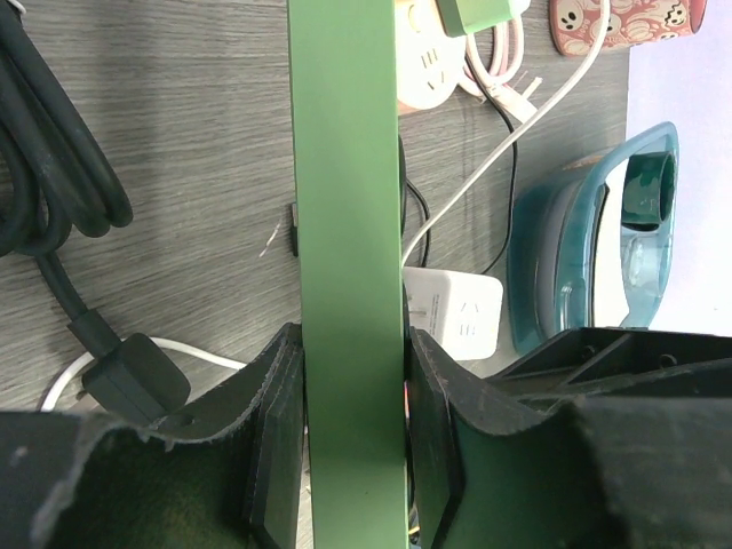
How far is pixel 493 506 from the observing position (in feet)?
0.18

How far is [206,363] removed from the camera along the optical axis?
0.727 ft

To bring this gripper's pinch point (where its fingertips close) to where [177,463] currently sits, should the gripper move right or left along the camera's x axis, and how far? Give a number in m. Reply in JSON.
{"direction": "left", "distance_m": 0.016}

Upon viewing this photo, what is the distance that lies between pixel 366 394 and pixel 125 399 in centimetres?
11.6

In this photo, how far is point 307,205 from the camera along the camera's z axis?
11.7cm

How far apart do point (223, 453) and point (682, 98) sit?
0.82 meters

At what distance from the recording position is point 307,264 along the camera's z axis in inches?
4.69

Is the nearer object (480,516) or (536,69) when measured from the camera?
(480,516)

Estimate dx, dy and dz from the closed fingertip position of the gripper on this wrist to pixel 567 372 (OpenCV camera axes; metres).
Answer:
(0.081, 0.019, 0.024)

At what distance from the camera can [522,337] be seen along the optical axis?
0.47 m

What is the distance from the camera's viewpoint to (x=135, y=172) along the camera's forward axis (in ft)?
0.61

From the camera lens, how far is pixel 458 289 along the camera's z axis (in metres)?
0.28

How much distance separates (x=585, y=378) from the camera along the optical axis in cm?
15.8

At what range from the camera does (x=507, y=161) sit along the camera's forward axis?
421 mm

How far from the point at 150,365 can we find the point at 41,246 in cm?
6.2

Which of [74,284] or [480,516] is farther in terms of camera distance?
[74,284]

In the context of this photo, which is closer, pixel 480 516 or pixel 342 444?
pixel 480 516

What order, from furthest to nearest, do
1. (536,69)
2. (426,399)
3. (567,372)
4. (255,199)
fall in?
1. (536,69)
2. (255,199)
3. (567,372)
4. (426,399)

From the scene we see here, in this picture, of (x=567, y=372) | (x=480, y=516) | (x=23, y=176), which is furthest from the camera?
(x=567, y=372)

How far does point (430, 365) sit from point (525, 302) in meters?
0.37

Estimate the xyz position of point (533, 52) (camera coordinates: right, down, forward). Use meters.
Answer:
(0.162, -0.218, 0.432)

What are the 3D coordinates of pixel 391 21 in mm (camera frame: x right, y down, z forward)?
(6, -64, 111)

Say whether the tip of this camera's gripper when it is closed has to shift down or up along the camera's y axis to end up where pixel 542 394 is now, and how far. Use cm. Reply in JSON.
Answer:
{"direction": "down", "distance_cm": 2.1}

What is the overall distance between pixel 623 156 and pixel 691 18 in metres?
0.12

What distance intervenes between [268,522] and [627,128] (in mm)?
794

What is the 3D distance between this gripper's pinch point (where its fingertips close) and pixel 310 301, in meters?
0.03

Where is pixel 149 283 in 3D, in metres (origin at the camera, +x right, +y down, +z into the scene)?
(-0.096, 0.003, 0.197)
